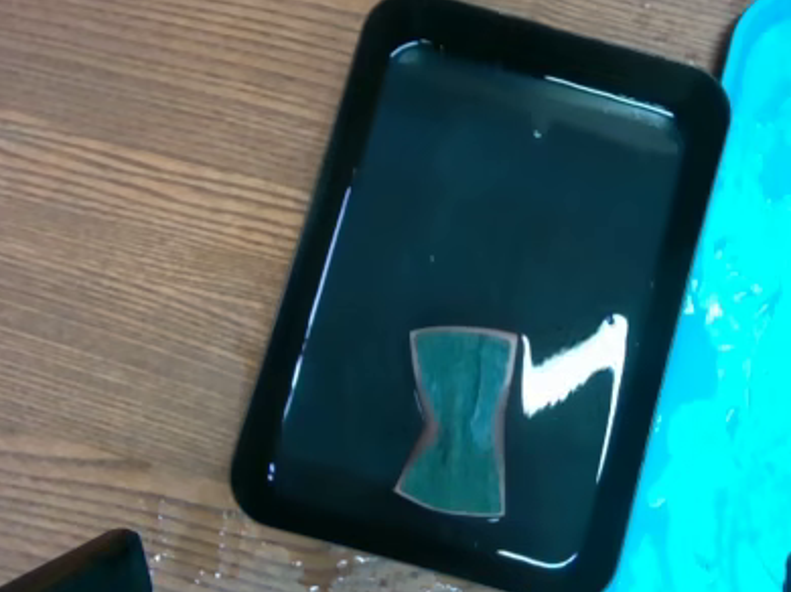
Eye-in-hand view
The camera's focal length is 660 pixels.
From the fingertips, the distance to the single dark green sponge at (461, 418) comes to 0.23 metres.
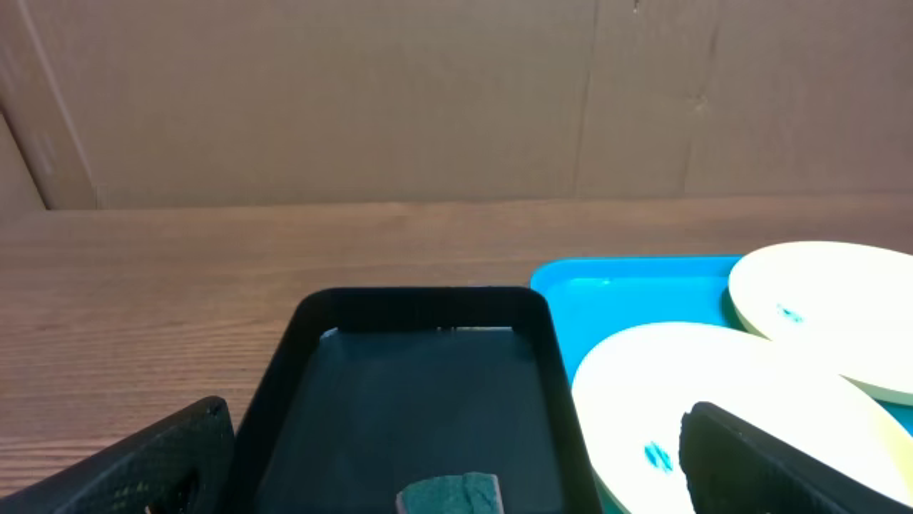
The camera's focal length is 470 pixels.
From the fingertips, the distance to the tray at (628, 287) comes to 0.37 metres.
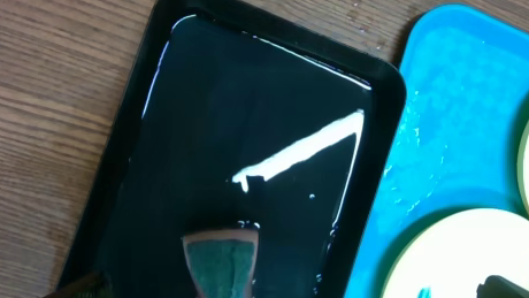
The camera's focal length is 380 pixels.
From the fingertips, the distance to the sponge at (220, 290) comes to 0.18 metres.
